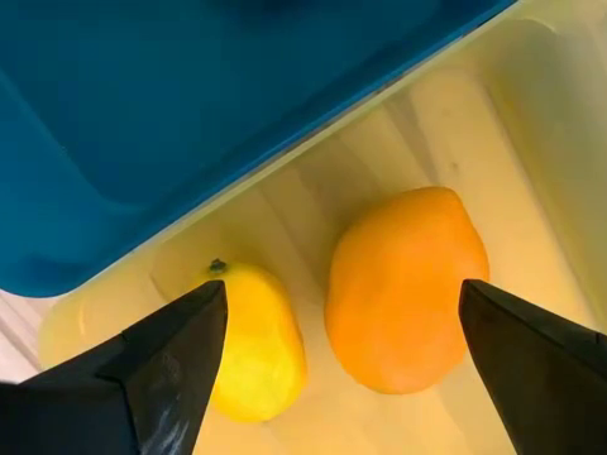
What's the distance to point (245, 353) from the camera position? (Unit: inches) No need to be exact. 6 in
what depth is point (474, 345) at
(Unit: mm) 98 mm
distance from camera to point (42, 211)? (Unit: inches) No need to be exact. 5 in
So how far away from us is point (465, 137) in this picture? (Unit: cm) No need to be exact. 18 cm
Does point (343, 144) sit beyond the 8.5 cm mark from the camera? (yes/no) yes
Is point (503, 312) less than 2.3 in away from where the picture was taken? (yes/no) no
